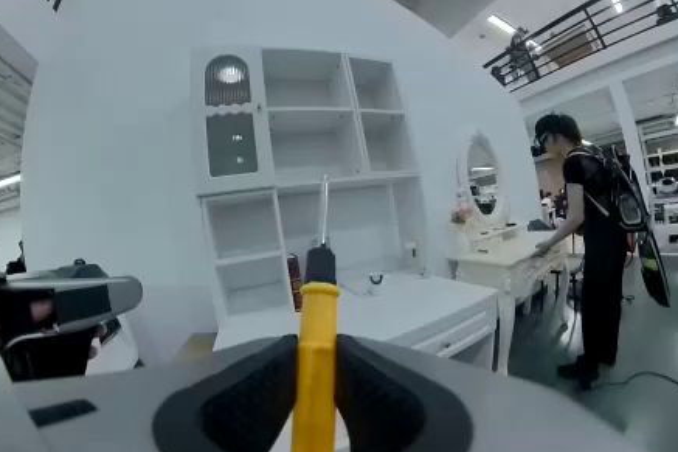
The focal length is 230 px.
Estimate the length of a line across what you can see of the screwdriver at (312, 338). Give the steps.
Physical span ~ 1.8 cm
Endpoints: (298, 338), (337, 339)
Span in pixels = sqrt((337 - 298)**2 + (339 - 338)**2) = 39 px
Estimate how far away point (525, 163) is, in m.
1.824
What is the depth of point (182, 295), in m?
1.013
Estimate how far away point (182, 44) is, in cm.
103.9
